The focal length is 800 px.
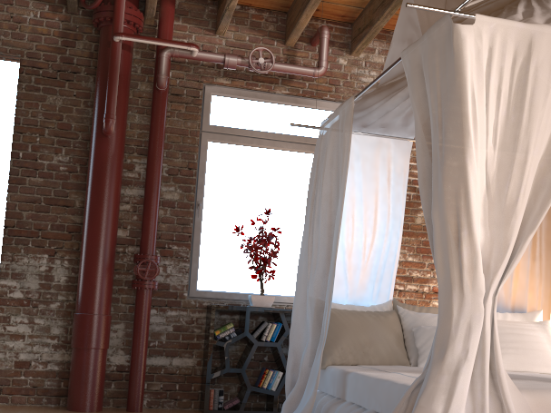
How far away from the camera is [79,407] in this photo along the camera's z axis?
234 inches

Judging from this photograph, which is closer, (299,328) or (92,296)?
(299,328)

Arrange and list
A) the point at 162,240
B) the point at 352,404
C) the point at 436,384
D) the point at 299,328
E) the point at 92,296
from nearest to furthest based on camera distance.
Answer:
the point at 436,384, the point at 352,404, the point at 299,328, the point at 92,296, the point at 162,240

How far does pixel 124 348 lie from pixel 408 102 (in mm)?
2926

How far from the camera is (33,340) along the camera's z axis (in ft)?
20.5

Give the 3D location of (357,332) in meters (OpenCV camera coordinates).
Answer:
(0.53, 0.81, 5.11)

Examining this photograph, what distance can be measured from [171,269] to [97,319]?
752mm

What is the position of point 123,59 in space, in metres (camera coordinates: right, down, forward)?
(-1.16, -1.12, 6.36)

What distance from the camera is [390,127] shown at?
18.3 feet

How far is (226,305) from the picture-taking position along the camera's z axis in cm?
627

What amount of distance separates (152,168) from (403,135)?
198 centimetres

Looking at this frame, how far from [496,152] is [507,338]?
2.34 m

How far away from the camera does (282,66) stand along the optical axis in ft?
21.4

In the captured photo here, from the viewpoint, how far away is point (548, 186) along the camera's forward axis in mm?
3409

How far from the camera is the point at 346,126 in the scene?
4.84 metres

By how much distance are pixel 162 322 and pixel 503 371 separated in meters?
3.71

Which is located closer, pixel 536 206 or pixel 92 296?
pixel 536 206

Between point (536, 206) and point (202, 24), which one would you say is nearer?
point (536, 206)

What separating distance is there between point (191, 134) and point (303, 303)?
2.04 meters

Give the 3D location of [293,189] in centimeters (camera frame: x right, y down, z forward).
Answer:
(16, -15, 690)

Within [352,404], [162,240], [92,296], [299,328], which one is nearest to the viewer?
[352,404]

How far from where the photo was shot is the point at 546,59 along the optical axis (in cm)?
344

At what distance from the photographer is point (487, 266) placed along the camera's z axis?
11.0ft
